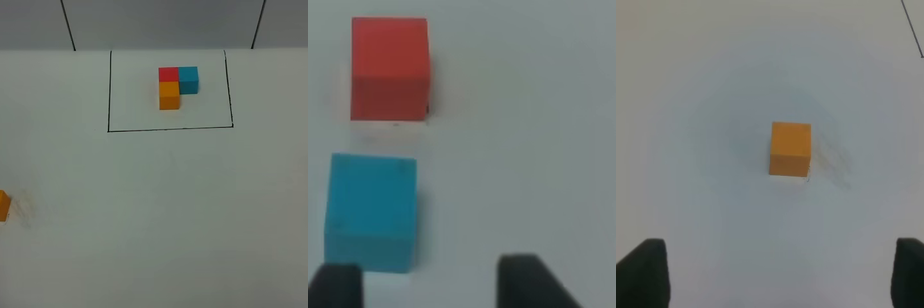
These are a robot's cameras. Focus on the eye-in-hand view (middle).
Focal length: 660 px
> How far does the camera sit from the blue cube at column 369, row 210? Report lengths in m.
Around 0.320m
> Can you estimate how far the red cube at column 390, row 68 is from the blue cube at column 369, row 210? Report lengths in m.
Around 0.080m
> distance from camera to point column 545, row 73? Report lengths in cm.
Around 42.0cm
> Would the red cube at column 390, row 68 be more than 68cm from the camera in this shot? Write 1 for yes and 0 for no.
0
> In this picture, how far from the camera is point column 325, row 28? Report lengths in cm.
Around 41.4cm
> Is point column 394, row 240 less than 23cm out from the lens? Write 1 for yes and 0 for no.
0
